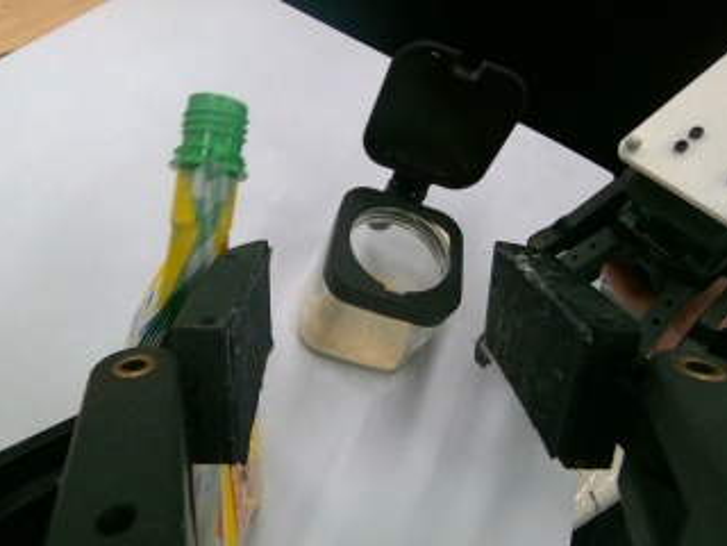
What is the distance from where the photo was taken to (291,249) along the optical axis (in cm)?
34.7

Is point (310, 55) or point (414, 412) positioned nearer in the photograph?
point (414, 412)

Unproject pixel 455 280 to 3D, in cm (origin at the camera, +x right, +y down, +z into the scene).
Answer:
(4.9, 0.4, 26.8)

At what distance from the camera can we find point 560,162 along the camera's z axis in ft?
1.655

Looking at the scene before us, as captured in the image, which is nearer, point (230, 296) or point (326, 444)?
point (230, 296)

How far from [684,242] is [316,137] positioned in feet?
0.938

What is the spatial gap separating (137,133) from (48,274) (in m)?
0.135

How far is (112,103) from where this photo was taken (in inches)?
14.50

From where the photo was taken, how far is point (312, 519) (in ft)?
0.839

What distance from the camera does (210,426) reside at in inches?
2.94

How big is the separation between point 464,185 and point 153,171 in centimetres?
21.8

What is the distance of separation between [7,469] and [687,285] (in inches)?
9.91

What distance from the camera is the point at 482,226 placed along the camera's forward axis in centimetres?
42.1

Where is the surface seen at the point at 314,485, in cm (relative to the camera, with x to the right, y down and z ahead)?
(-2.7, 11.5, 26.5)

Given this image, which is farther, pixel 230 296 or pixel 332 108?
pixel 332 108

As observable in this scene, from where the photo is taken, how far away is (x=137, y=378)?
6.6cm

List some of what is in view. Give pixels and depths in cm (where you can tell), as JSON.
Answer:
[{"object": "open jar", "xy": [385, 278], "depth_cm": 27.2}, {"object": "pouch", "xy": [191, 240]}]

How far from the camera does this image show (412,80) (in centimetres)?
25.2
